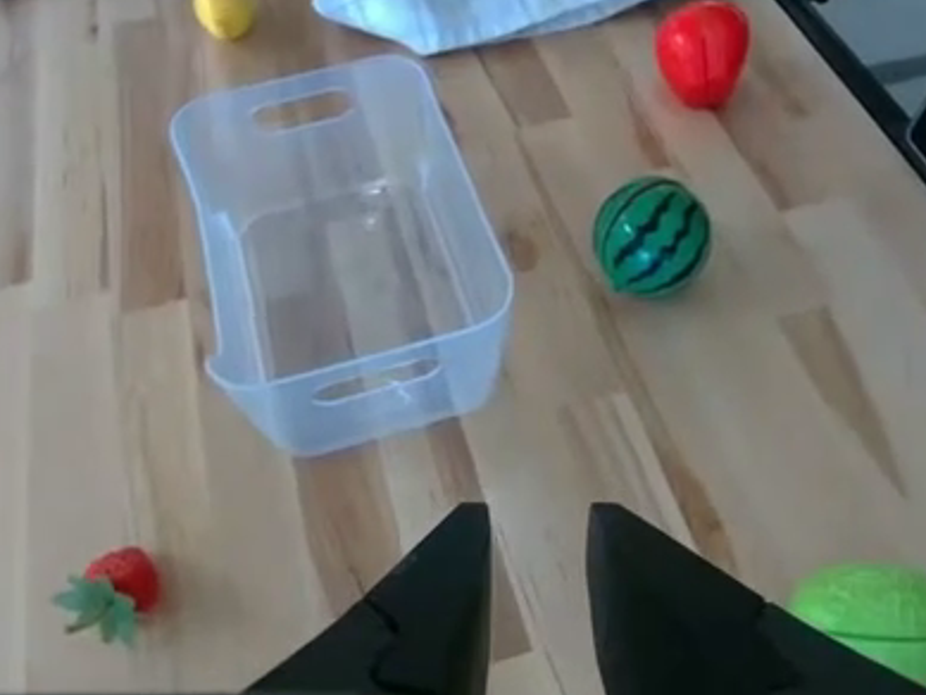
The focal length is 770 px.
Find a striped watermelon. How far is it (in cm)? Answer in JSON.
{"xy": [653, 220], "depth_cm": 39.5}
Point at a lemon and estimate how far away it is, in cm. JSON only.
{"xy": [220, 17], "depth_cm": 55.1}
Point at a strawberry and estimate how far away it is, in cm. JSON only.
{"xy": [113, 593], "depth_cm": 33.1}
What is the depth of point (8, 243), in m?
0.478
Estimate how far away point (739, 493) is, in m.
0.373
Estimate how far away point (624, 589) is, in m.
0.086
